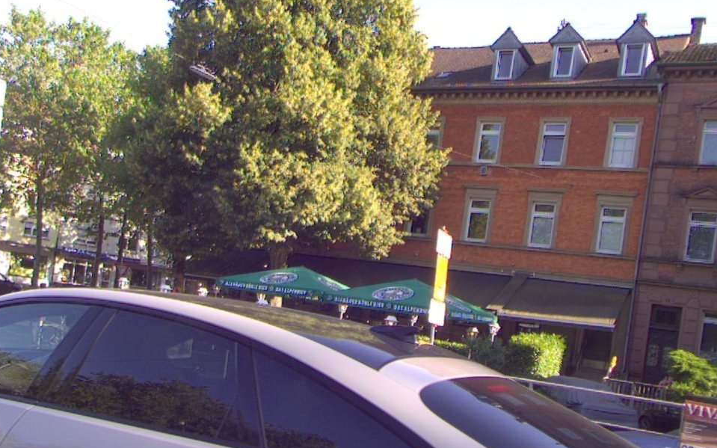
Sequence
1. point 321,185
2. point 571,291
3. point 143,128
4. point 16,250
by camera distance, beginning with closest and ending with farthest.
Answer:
1. point 321,185
2. point 143,128
3. point 571,291
4. point 16,250

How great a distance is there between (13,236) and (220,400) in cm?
6606

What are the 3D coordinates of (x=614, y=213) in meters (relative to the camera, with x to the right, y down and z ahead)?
(11.76, -0.37, 35.44)

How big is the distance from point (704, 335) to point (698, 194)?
5.25 metres

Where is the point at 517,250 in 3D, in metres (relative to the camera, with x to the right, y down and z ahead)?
(6.78, 1.18, 32.62)

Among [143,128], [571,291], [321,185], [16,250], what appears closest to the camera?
[321,185]

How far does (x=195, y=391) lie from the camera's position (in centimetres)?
412

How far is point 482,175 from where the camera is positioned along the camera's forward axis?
33838mm

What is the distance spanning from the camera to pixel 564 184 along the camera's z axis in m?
32.2

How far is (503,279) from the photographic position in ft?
106

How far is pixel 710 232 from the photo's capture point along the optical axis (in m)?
30.2

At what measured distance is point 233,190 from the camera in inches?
1016

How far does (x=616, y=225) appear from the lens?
31.4 meters

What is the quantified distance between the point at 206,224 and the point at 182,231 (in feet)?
3.73

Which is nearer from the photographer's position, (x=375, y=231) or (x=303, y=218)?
(x=303, y=218)

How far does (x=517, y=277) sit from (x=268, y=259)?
12112 mm

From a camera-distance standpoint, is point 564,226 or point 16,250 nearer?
point 564,226

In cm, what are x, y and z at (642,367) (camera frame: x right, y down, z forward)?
(1120, 550, 2972)

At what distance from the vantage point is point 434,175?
32.3 metres

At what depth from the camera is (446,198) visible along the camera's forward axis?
34.3 m

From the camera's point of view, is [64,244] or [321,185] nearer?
[321,185]

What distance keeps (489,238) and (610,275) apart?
5266 millimetres

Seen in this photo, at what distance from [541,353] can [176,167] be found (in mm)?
15052
